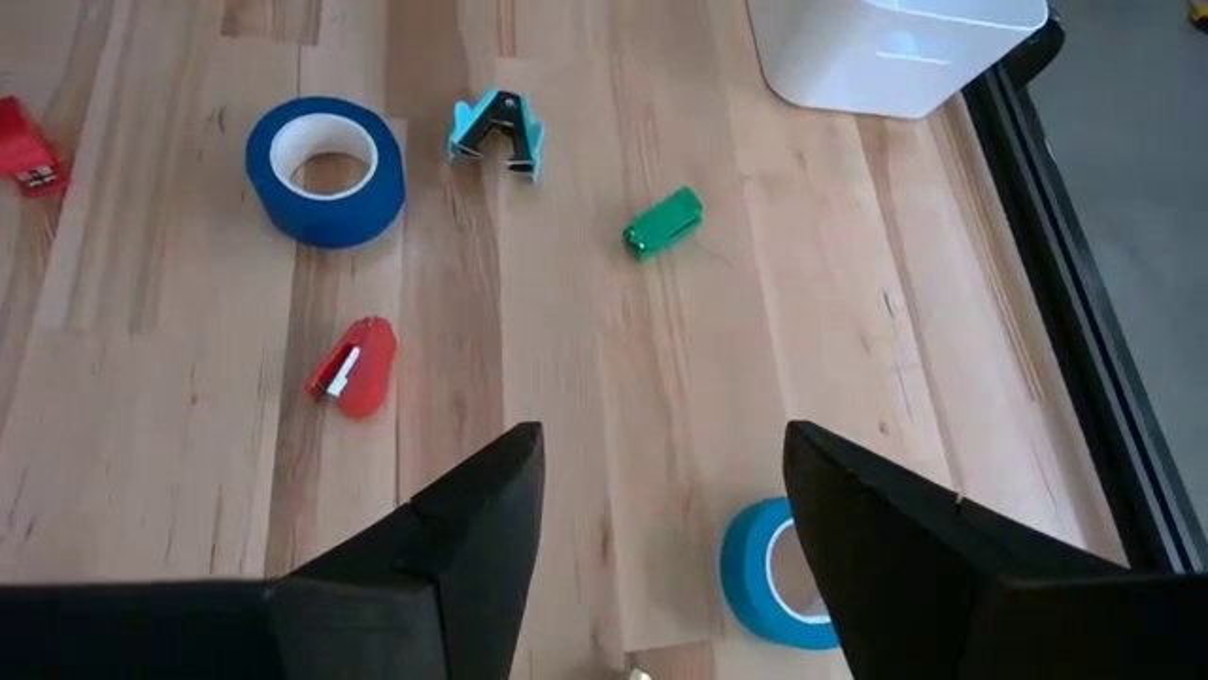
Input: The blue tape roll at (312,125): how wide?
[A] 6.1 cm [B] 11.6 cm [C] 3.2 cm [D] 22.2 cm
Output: A
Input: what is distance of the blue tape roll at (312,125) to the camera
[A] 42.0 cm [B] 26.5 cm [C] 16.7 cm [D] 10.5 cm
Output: B
